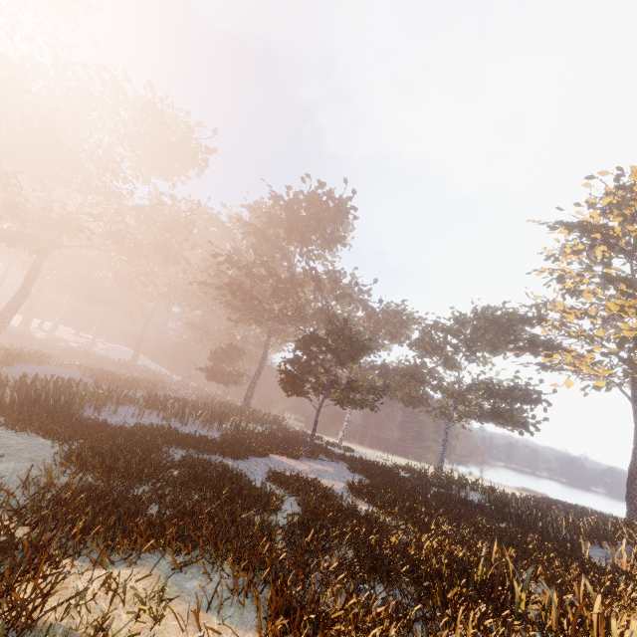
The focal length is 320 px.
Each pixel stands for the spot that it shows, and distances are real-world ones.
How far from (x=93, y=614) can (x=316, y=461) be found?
1593 centimetres

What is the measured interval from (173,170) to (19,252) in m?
25.0

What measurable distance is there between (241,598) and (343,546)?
372 cm

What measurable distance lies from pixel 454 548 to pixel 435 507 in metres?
4.59

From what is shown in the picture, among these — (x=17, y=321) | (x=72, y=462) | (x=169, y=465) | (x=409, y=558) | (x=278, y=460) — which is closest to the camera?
(x=409, y=558)

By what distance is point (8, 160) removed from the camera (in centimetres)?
2559

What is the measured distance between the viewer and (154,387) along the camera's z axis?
34594 millimetres

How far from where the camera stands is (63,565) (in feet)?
14.8

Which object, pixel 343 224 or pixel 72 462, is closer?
pixel 72 462

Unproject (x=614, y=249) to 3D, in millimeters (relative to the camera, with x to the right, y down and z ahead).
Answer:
(27586, -6444, 29672)

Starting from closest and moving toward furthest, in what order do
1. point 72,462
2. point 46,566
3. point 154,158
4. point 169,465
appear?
1. point 46,566
2. point 72,462
3. point 169,465
4. point 154,158

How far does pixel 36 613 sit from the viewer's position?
375 cm

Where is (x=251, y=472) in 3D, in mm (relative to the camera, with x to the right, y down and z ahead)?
(-2647, 6058, 12547)

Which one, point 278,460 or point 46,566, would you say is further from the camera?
point 278,460

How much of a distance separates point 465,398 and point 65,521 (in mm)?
32335

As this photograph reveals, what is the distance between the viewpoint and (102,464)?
28.4ft

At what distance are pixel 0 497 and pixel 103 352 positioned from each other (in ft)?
224

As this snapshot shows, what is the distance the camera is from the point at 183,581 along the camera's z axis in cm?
500

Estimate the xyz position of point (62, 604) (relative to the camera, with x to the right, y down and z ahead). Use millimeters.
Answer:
(-3049, 3404, 3789)

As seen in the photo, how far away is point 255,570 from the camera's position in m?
5.32

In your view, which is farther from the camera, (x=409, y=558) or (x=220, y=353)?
(x=220, y=353)

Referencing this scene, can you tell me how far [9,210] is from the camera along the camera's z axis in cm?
2781

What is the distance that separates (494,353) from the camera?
1309 inches
